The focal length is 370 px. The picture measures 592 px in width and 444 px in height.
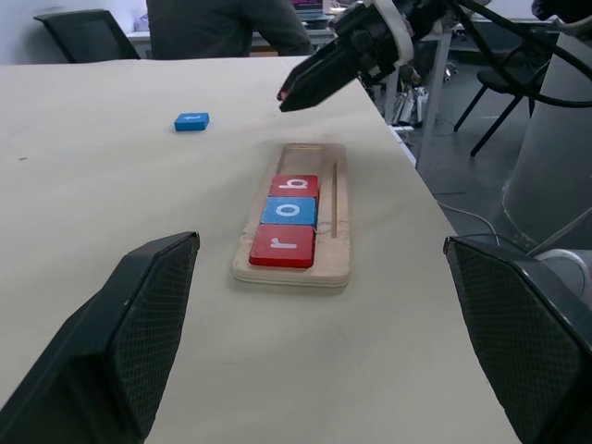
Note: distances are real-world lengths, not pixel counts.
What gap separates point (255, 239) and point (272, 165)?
0.10 meters

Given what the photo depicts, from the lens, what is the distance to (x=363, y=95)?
0.43 m

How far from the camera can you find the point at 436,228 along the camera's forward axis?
215 millimetres

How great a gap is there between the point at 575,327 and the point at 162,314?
2.95 inches

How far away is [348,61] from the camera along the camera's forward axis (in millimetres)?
271

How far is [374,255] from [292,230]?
0.151ft

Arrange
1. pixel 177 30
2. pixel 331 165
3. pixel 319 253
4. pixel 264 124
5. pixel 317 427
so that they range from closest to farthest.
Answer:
1. pixel 317 427
2. pixel 319 253
3. pixel 331 165
4. pixel 264 124
5. pixel 177 30

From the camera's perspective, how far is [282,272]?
6.95 inches

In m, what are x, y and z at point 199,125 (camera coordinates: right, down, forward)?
(-0.093, -0.097, 0.353)

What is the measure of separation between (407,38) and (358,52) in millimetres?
36

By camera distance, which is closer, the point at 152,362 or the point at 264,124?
the point at 152,362

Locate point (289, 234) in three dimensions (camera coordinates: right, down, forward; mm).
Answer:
(-3, 5, 193)

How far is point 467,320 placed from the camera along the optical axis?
0.298ft

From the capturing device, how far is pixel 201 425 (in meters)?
0.12

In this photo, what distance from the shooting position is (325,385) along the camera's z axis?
0.13 m

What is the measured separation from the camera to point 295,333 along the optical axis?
154 millimetres

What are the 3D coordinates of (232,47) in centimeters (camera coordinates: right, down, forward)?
(-16.5, -47.0, 95.1)

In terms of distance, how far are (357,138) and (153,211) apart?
0.19 metres

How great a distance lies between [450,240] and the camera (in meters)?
0.10

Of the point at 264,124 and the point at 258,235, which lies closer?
the point at 258,235

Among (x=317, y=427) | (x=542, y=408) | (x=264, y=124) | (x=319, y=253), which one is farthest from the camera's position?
(x=264, y=124)

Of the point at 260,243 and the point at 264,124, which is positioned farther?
the point at 264,124
